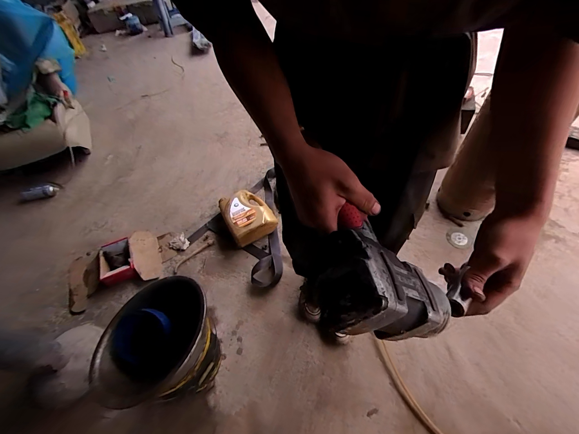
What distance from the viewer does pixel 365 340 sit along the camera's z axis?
101.8cm

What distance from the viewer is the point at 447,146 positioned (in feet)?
1.398

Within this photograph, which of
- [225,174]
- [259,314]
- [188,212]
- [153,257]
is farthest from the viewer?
[225,174]

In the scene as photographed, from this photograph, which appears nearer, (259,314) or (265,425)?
(265,425)

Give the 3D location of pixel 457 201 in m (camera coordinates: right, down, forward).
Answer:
(0.768, -0.073, 1.232)

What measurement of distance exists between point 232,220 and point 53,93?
1914 millimetres

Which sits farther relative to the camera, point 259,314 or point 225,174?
point 225,174

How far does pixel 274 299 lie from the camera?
115.9cm

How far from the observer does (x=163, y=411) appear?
3.042 ft

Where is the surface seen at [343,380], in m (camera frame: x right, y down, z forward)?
(0.190, 0.574, 0.946)

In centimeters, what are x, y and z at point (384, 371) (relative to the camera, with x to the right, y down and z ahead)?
(34.0, 54.9, 96.0)

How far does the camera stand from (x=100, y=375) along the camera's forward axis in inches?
28.91

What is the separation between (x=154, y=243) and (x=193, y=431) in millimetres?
899

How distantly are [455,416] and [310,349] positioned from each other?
497 millimetres

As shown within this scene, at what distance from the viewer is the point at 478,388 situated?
0.894 meters

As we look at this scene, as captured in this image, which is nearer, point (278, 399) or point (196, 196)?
point (278, 399)

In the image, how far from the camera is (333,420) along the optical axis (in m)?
0.876

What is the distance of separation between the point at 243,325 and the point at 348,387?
0.455 metres

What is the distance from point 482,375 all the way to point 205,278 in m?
1.139

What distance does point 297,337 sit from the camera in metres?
1.051

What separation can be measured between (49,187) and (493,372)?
2795mm

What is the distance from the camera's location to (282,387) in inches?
37.14

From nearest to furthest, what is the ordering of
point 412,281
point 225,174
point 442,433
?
point 412,281 < point 442,433 < point 225,174
